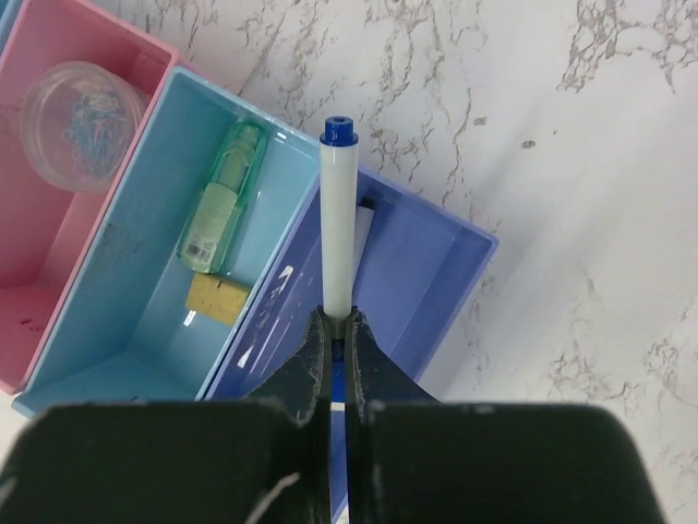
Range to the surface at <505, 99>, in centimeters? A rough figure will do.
23
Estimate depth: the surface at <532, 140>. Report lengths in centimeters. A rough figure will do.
22
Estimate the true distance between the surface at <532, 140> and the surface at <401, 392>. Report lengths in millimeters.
191
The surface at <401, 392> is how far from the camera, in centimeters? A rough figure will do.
8
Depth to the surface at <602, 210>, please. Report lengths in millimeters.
223
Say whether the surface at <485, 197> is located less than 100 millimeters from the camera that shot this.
No
